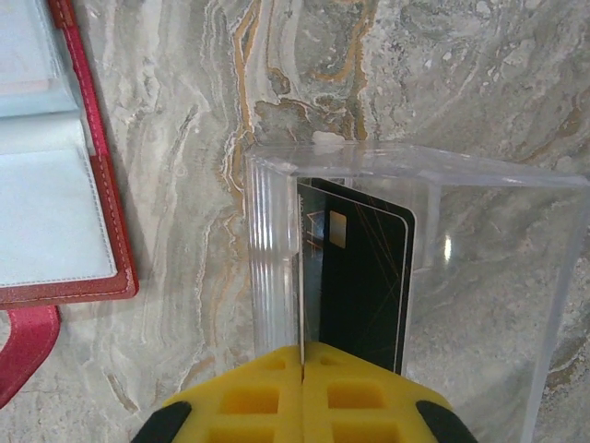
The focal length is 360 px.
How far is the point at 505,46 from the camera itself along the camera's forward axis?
0.412ft

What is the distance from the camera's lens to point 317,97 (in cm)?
13.0

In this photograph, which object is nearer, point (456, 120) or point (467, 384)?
point (456, 120)

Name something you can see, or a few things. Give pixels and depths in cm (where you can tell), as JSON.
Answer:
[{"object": "clear container", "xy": [267, 258]}, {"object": "card holder", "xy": [111, 231], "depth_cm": 14.0}]

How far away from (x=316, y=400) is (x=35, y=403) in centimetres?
18.0

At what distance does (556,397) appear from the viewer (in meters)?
0.175

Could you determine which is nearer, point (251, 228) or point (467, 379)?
point (251, 228)

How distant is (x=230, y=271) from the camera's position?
0.152 m

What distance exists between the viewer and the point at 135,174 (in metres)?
0.139

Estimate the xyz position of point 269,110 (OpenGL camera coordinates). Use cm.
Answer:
(-1.0, 4.1, -13.2)

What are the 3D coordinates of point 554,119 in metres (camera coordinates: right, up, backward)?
(0.097, 0.038, -0.134)

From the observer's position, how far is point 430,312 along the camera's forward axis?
0.522ft

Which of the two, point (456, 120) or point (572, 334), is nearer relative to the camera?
point (456, 120)

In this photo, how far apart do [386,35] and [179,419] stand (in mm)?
128

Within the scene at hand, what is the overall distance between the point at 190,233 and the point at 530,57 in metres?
0.143

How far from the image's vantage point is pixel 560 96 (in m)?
0.131

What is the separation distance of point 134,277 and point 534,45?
17.4 centimetres

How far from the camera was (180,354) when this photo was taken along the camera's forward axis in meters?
0.165
